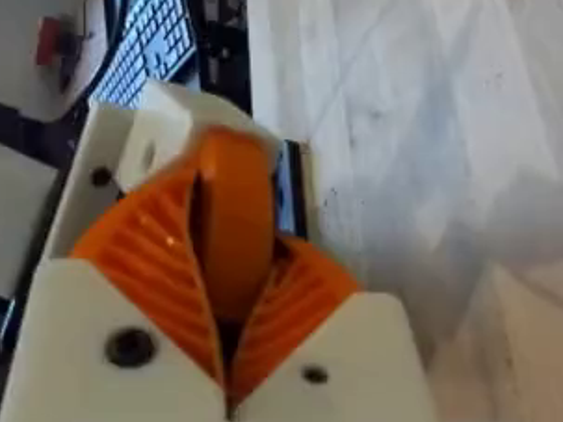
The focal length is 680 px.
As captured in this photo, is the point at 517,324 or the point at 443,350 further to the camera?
the point at 443,350

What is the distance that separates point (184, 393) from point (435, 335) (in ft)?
0.76

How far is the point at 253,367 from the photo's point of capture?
0.495 ft

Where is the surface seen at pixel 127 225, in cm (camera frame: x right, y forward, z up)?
(-4.0, 17.2, -0.4)

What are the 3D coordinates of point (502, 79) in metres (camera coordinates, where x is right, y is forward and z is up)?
(0.104, 0.329, 0.063)

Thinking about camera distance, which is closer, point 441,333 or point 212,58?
point 441,333

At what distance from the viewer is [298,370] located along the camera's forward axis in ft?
0.48

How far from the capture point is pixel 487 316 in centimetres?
31.6

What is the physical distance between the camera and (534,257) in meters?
0.30

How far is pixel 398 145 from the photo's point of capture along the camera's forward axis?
0.39 meters

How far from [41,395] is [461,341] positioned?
237 millimetres

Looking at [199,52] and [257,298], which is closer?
[257,298]

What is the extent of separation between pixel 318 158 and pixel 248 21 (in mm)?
247

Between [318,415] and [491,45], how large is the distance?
10.09 inches

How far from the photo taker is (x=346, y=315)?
0.16 m

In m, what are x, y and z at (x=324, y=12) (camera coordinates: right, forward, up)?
(0.031, 0.497, 0.146)

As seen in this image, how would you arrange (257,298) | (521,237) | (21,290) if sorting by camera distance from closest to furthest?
(257,298) < (21,290) < (521,237)

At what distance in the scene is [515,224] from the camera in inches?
12.18

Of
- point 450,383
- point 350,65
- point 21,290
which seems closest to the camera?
point 21,290

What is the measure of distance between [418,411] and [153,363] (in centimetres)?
5.3

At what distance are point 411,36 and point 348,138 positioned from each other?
76 mm

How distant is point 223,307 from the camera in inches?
6.90

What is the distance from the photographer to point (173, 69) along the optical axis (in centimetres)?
71.1
